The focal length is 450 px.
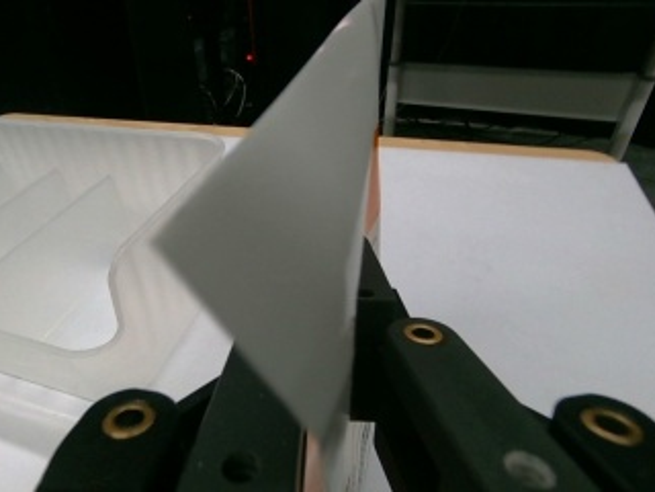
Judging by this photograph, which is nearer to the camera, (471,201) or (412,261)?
(412,261)

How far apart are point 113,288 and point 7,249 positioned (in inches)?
5.74

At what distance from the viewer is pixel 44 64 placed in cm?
128.4

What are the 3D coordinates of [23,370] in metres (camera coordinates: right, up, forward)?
(-0.158, -0.064, 0.216)

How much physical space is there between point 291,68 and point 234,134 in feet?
4.52

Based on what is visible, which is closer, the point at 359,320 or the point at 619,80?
the point at 359,320

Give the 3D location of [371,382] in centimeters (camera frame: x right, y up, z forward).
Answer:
(0.8, -2.5, 8.2)

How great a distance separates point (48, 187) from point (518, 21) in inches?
66.93

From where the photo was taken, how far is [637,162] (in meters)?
1.89

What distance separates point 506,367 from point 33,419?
24.9cm

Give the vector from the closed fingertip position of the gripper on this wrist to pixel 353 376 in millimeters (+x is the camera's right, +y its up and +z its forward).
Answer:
(7, -18, -30)

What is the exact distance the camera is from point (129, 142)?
278 mm

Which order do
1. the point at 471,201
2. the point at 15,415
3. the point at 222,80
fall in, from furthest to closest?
the point at 222,80
the point at 471,201
the point at 15,415

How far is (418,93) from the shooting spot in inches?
64.66

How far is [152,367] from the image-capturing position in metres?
0.22

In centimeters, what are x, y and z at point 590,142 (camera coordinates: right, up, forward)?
(105.6, 41.9, 190.1)

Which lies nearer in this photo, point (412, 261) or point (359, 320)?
point (359, 320)

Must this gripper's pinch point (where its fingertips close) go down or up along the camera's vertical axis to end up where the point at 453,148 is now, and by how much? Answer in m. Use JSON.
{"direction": "up", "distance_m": 0.105}

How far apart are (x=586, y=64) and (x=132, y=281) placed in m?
1.77

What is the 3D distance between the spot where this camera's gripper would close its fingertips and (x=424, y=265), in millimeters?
209

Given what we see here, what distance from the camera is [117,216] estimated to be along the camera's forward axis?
0.988 ft

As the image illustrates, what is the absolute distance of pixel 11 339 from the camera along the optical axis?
7.46 inches

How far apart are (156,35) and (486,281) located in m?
1.49

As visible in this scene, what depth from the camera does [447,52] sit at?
1698 mm

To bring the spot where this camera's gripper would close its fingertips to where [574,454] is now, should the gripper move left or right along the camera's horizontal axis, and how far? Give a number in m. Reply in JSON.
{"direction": "right", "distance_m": 0.033}

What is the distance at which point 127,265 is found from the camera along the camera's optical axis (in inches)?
7.06

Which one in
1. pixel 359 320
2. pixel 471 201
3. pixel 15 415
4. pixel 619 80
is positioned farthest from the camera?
pixel 619 80
